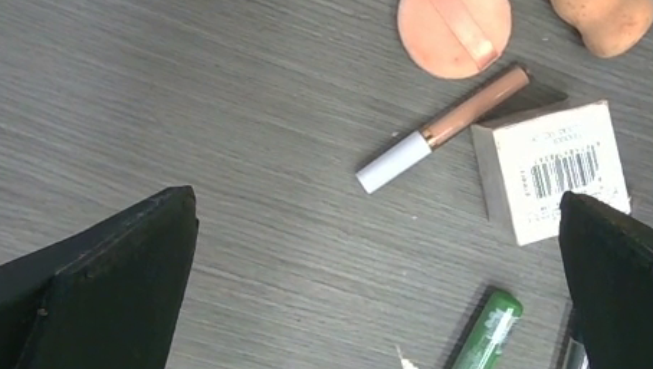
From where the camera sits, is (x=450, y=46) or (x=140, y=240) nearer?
(x=140, y=240)

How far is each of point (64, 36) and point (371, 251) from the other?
188 millimetres

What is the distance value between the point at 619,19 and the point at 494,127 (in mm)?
81

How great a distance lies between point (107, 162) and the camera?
323 millimetres

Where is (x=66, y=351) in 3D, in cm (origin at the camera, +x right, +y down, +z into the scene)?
(-3.7, 2.4, 9.6)

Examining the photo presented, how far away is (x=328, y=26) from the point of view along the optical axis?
12.32 inches

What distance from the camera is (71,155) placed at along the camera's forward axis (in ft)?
1.06

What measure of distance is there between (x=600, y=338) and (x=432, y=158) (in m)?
0.21

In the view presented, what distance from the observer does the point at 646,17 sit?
27.8 centimetres

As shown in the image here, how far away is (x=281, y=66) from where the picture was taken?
1.036 ft

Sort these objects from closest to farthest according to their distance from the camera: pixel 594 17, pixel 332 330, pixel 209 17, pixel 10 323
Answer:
pixel 10 323, pixel 594 17, pixel 209 17, pixel 332 330

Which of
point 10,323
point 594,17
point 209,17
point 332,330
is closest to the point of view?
point 10,323

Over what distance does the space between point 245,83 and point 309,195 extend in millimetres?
66

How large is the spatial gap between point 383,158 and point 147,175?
11.9cm

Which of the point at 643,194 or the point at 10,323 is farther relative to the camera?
the point at 643,194

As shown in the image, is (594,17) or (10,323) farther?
(594,17)

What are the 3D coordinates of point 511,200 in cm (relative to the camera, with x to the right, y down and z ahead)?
(8.5, 0.7, 28.0)

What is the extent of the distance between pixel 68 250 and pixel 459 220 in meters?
0.25

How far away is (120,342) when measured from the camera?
114 mm

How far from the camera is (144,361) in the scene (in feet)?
0.41

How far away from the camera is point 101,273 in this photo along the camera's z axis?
0.345ft

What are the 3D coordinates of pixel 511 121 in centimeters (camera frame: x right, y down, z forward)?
(8.8, -3.0, 28.6)

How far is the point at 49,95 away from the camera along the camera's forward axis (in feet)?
1.04
